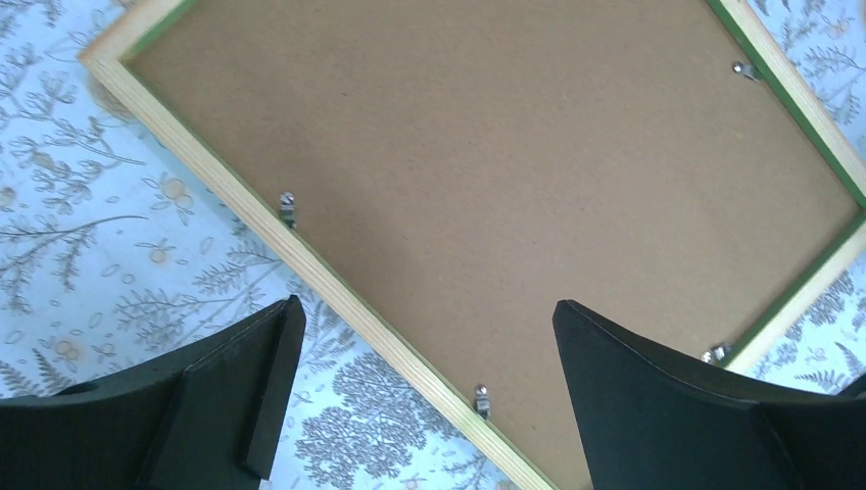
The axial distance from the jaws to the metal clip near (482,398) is 33 mm.
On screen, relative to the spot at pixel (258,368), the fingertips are higher.
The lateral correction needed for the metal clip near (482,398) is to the right.
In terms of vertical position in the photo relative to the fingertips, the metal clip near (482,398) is further down.
